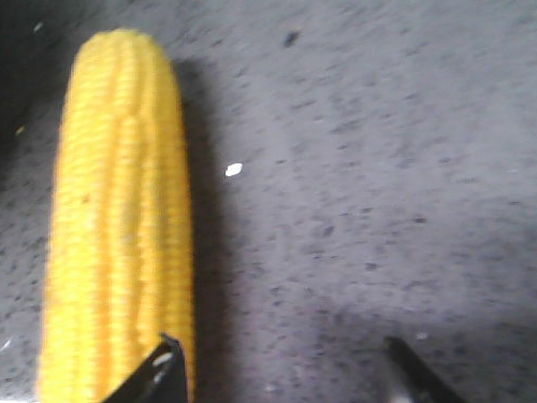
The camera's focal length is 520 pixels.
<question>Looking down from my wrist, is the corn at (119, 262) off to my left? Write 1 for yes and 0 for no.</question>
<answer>1</answer>
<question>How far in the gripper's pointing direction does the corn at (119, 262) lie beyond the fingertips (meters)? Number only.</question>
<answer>0.049</answer>
